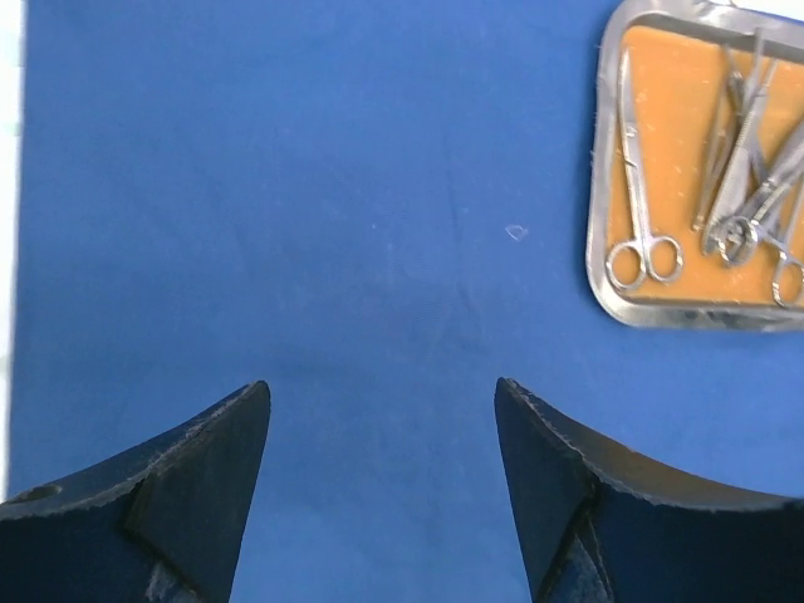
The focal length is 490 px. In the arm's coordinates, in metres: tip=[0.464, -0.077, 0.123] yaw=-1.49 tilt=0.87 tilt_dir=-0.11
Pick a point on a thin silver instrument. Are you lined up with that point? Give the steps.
Thin silver instrument: at (643, 244)
Spot straight below the gripper: (345, 355)
Error right in the picture ~ 0.172 m
Error up in the picture ~ 0.061 m
Picture right, in the arm's axes = (cos(yaw), sin(yaw)) = (cos(-1.49), sin(-1.49)) = (0.081, -0.997)
Picture up, in the arm's axes = (-sin(yaw), cos(yaw)) = (0.997, 0.081)
Move = error right * picture right + error up * picture up = 0.172 * (0.081, -0.997) + 0.061 * (0.997, 0.081) = (0.075, -0.167) m
New position = tip + move = (0.464, -0.077) + (0.075, -0.167) = (0.539, -0.244) m
Length of the move = sqrt(0.075**2 + (-0.167)**2) = 0.183 m
Lined up (within 0.02 m)? 0.183 >= 0.02, so no
